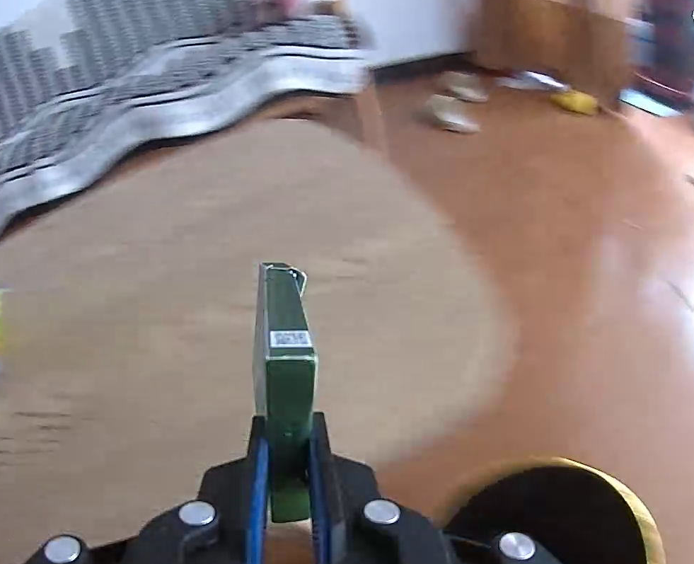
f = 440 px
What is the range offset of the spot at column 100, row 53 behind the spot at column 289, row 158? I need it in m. The spot at column 100, row 53 sits 0.768 m further back.
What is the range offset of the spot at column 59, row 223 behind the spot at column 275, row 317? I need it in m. The spot at column 59, row 223 sits 0.386 m further back.
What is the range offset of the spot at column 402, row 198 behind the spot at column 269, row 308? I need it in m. The spot at column 402, row 198 sits 0.251 m further back.
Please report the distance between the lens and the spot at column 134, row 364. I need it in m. The depth is 0.280 m.
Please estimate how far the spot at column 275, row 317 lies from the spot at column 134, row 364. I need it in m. About 0.216 m.
